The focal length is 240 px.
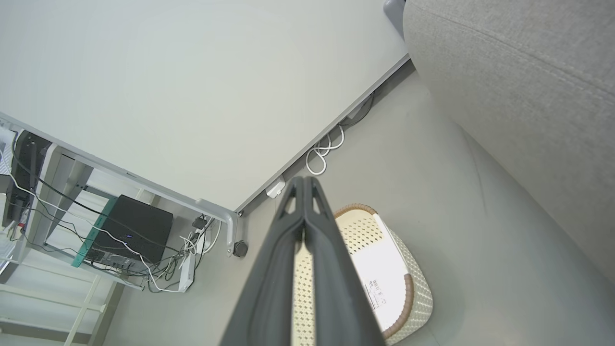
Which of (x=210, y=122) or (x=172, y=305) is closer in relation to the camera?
(x=210, y=122)

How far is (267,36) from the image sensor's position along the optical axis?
611 mm

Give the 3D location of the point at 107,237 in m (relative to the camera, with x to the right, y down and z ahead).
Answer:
(-1.410, 0.470, 1.605)

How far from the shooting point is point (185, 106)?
2.312 ft

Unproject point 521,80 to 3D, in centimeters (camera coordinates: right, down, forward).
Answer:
(17.7, -7.4, 18.3)

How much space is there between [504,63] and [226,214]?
3.384 ft

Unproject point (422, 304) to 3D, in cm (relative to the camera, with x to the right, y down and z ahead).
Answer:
(17.8, 20.5, 35.1)

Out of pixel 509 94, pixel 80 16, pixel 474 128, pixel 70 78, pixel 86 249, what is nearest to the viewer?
pixel 509 94

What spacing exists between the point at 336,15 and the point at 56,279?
10.364ft

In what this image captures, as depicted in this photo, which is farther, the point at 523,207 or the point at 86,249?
the point at 86,249

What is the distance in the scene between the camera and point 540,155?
7.75 inches

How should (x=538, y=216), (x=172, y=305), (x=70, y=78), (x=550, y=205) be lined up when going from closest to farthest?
(x=550, y=205), (x=538, y=216), (x=70, y=78), (x=172, y=305)

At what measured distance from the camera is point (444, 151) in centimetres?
55.0

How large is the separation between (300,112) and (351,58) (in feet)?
0.741

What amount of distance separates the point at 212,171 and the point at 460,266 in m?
0.812

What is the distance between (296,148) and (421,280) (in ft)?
1.976

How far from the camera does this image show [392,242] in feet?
1.155

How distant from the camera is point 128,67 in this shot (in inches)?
23.94

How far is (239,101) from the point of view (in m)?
0.719

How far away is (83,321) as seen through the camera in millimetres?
2090

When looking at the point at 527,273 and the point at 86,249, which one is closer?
the point at 527,273

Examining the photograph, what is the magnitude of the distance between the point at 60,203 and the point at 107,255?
72.0 centimetres

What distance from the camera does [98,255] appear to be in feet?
5.203
